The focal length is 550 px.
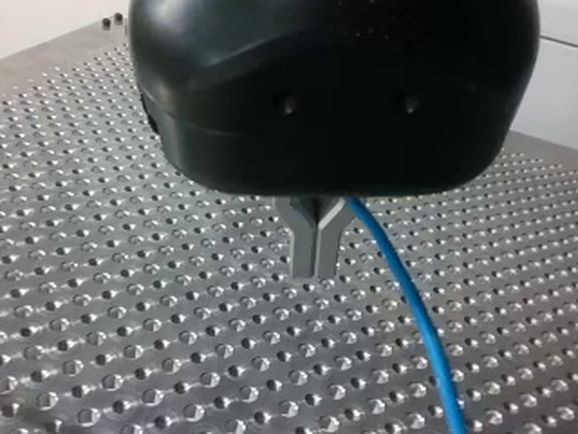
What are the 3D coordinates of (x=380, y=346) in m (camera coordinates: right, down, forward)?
(0.051, 0.073, 0.310)

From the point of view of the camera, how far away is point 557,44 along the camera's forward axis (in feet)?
3.375

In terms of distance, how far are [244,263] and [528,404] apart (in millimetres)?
178

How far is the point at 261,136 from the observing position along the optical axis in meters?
0.086

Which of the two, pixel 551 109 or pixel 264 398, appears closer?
pixel 264 398

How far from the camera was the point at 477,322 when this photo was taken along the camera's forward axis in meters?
0.345

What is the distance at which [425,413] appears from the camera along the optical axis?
0.276 m

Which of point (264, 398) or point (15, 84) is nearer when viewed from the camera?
point (264, 398)

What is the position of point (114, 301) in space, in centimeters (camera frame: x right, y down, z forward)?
(-9.3, 4.5, 29.1)

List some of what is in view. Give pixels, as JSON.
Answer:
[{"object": "blue cable", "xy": [418, 306]}]

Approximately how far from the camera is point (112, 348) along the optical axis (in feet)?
0.872

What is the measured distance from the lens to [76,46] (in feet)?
1.908

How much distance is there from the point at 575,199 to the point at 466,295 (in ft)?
0.761

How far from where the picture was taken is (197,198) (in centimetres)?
39.0

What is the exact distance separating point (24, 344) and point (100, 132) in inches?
8.83

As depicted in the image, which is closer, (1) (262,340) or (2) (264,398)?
(2) (264,398)

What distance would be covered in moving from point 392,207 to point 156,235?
0.192 m

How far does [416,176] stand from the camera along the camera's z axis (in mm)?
93
